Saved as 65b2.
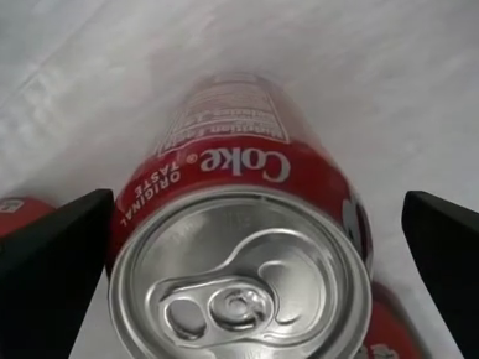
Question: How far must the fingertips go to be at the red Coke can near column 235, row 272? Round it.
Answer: Approximately 3 cm

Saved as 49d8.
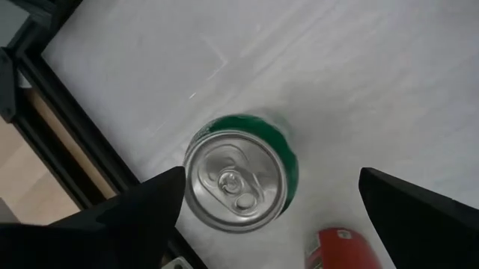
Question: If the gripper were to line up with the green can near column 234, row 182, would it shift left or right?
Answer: Left

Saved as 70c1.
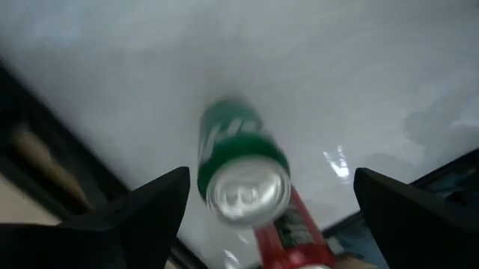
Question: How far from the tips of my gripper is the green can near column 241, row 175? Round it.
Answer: Approximately 4 cm

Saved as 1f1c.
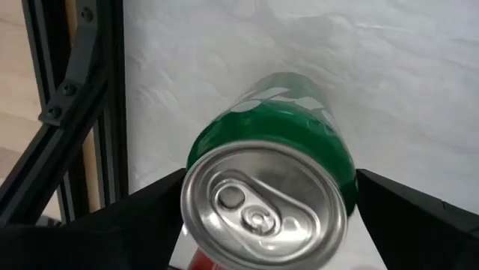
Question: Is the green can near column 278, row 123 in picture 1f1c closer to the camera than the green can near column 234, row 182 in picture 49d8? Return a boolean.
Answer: True

